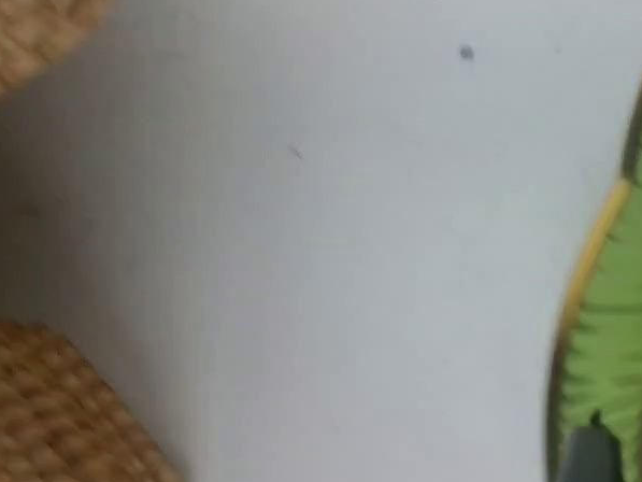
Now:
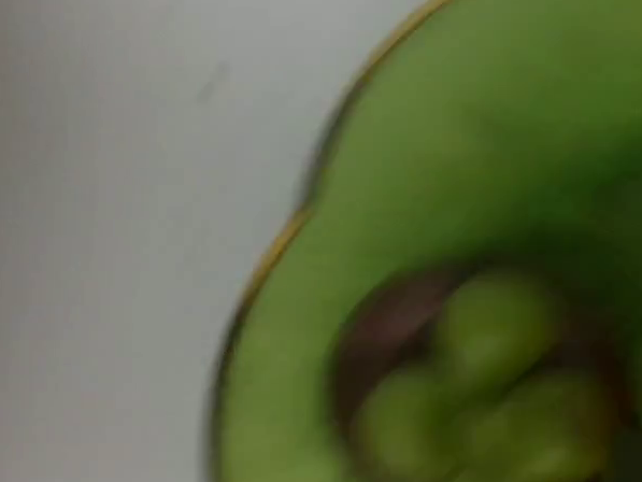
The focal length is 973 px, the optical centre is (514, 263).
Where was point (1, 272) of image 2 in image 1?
[249, 290]
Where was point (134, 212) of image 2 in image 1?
[387, 204]
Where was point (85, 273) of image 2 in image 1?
[342, 279]
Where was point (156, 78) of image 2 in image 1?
[389, 52]
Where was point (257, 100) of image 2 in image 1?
[509, 58]
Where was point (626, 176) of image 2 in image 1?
out of view
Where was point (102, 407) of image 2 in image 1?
[384, 426]
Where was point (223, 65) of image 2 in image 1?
[462, 25]
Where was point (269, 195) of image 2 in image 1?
[540, 162]
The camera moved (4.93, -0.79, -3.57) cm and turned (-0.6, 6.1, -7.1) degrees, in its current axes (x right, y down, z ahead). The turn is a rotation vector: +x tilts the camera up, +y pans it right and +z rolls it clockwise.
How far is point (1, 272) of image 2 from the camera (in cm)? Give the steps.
Match in image 1: (249, 290)
Lens distortion: small
Corrected for the turn = (249, 290) rotated by (0.6, -6.1, 7.1) degrees = (134, 240)
Shift in x = 134 - 1 = 133 px
Pixels from centre = 134 - 514 = -380 px
Depth = (focal length · move right - pixels from centre · move ahead) / shift = (973 · 4.93 - (-380) · (-3.57)) / 133 = (4796.89 - 1356.6) / 133 = 3440.29 / 133 = 25.9 cm
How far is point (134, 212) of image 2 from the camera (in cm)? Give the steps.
Match in image 1: (387, 204)
Lens distortion: small
Corrected for the turn = (387, 204) rotated by (0.6, -6.1, 7.1) degrees = (289, 170)
Shift in x = 289 - 134 = 155 px
Pixels from centre = 289 - 514 = -225 px
Depth = (focal length · move right - pixels from centre · move ahead) / shift = (973 · 4.93 - (-225) · (-3.57)) / 155 = (4796.89 - 803.25) / 155 = 3993.64 / 155 = 25.8 cm
